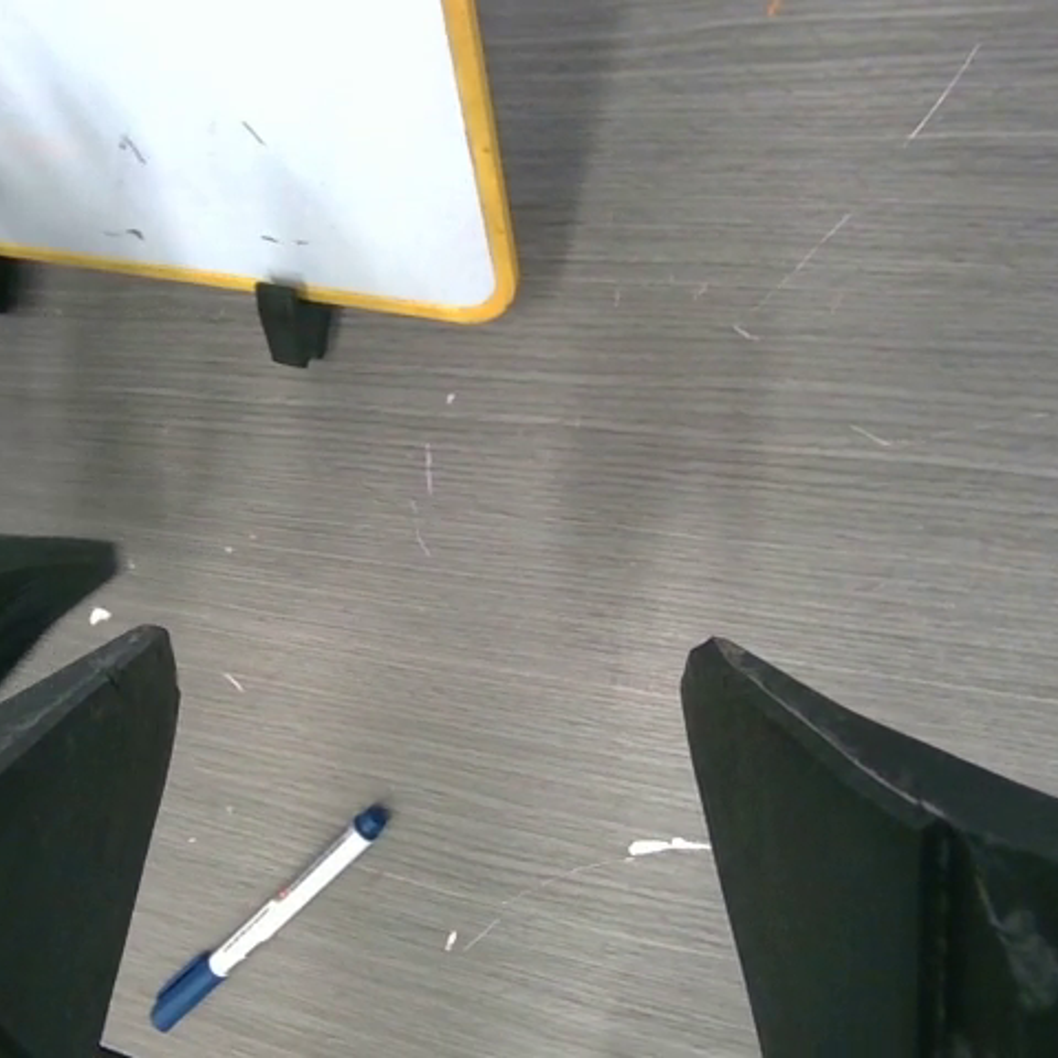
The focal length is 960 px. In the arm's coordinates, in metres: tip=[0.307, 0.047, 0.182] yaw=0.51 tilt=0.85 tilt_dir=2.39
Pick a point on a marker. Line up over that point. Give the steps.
Marker: pixel (188, 986)
Where the gripper would land: (608, 559)
Gap right in the image ≈ -0.166 m
Gap up in the image ≈ -0.178 m
Image right, in the arm's axes = (cos(yaw), sin(yaw)) = (cos(0.51), sin(0.51)) = (0.873, 0.488)
Image up, in the arm's axes = (-sin(yaw), cos(yaw)) = (-0.488, 0.873)
Move = gap right * image right + gap up * image up = -0.166 * (0.873, 0.488) + (-0.178) * (-0.488, 0.873) = (-0.058, -0.236) m
New position = tip + move = (0.307, 0.047) + (-0.058, -0.236) = (0.249, -0.189) m
Length of the move = sqrt((-0.058)^2 + (-0.236)^2) = 0.243 m
Lined up already (within 0.02 m)? 0.243 >= 0.02, so no
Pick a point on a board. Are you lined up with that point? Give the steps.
Board: pixel (241, 142)
Where the gripper would land: (608, 559)
Gap right in the image ≈ -0.087 m
Gap up in the image ≈ 0.116 m
Image right, in the arm's axes = (cos(yaw), sin(yaw)) = (cos(0.51), sin(0.51)) = (0.873, 0.488)
Image up, in the arm's axes = (-sin(yaw), cos(yaw)) = (-0.488, 0.873)
Move = gap right * image right + gap up * image up = -0.087 * (0.873, 0.488) + 0.116 * (-0.488, 0.873) = (-0.133, 0.059) m
New position = tip + move = (0.307, 0.047) + (-0.133, 0.059) = (0.174, 0.106) m
Length of the move = sqrt((-0.133)^2 + 0.059^2) = 0.145 m
Lined up (within 0.02 m)? 0.145 >= 0.02, so no
